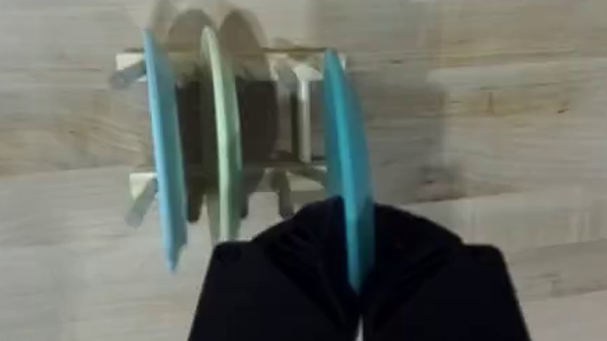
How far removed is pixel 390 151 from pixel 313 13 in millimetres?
100

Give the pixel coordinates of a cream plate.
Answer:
(222, 131)

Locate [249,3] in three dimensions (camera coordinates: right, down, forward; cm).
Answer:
(-3.0, -9.7, 30.1)

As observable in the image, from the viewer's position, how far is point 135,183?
309mm

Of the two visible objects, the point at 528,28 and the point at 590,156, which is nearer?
the point at 528,28

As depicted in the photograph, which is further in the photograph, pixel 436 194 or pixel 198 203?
pixel 436 194

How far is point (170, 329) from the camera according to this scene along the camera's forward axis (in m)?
0.352

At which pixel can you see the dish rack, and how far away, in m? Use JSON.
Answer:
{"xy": [280, 89], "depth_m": 0.312}

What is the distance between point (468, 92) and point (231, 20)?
15.6cm

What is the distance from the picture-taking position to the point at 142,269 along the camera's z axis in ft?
1.107

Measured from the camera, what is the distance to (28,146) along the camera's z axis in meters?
0.310

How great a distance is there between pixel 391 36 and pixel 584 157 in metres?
0.168

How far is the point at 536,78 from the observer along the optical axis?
0.330 meters

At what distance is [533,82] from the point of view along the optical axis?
331mm

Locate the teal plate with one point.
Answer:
(347, 164)

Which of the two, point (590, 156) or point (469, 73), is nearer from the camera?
point (469, 73)

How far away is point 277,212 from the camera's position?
33.6 cm

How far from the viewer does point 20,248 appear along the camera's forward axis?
32.6cm

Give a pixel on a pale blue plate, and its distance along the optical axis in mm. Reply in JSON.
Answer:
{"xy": [163, 145], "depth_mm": 210}

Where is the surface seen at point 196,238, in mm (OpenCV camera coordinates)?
(-68, 44, 336)

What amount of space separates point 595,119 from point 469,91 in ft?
0.323
